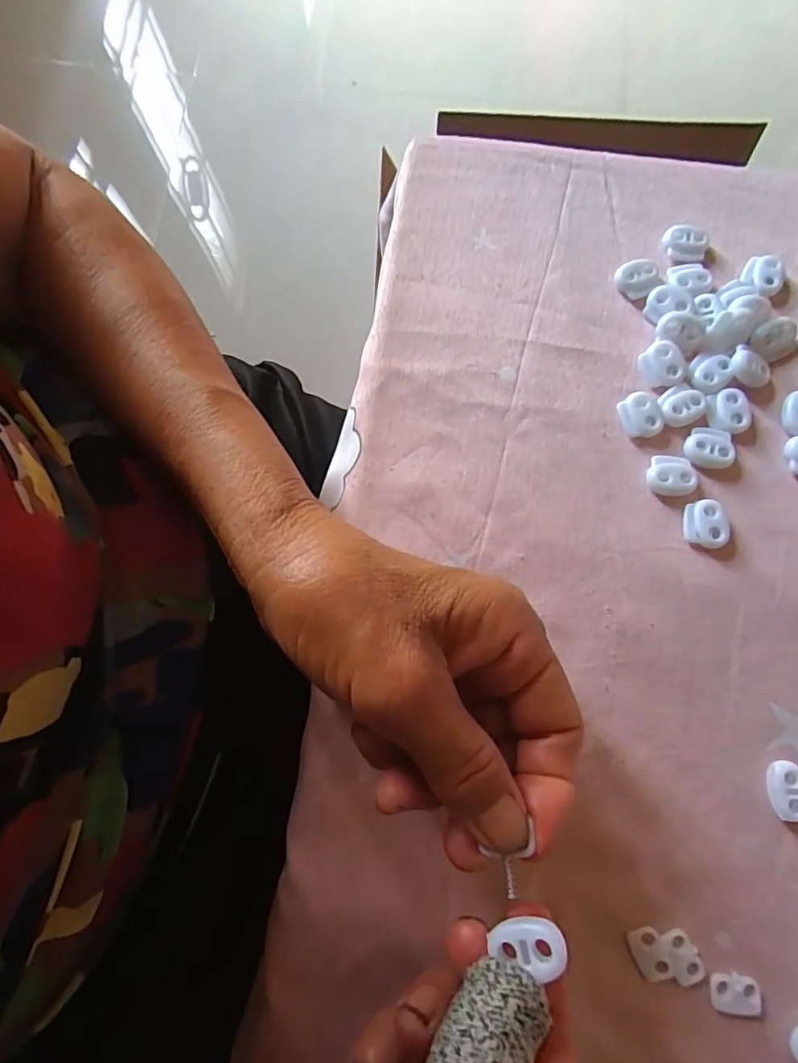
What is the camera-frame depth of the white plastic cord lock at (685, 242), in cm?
26.6
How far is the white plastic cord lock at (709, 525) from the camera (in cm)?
23.6
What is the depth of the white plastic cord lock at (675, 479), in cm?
24.1
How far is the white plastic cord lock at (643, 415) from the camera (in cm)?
24.7
